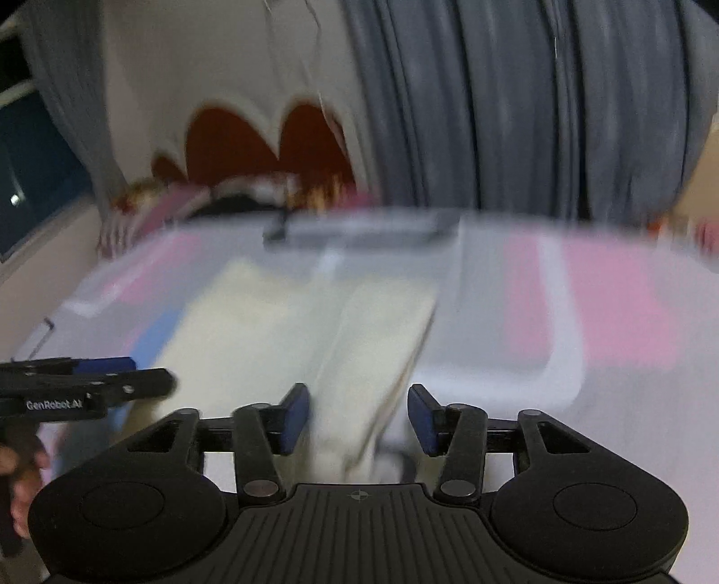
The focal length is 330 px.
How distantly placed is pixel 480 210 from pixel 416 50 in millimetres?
588

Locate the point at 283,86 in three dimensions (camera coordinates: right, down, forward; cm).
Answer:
(-28.9, -90.0, 109.2)

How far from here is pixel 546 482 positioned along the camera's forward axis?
54mm

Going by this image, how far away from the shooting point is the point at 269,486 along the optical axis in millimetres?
59

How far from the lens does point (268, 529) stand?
0.047m

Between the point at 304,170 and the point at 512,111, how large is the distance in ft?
2.679

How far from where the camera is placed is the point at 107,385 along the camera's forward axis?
0.476 feet

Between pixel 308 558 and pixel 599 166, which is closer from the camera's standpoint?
pixel 308 558

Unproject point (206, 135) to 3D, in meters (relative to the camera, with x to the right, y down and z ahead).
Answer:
(-0.713, -0.847, 1.333)

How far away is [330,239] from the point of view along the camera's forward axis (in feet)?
1.254

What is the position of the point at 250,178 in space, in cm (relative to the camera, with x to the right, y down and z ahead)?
(-47.0, -60.4, 137.1)

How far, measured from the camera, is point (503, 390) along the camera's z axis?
0.188 meters

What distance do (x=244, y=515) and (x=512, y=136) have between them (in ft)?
3.821

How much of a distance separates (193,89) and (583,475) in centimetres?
182.8

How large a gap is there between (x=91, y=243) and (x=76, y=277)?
0.212 m

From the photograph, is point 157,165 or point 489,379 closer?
point 489,379

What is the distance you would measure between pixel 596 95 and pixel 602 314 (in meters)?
0.967

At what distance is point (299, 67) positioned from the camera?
1026 millimetres

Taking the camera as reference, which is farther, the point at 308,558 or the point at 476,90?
the point at 476,90

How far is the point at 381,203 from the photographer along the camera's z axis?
1230 millimetres

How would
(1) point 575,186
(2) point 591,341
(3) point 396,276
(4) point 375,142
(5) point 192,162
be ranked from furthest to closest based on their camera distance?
1. (5) point 192,162
2. (4) point 375,142
3. (1) point 575,186
4. (3) point 396,276
5. (2) point 591,341

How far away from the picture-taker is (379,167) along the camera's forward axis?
114.6 cm

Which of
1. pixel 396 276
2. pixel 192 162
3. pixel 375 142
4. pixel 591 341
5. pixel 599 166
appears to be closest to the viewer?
pixel 591 341
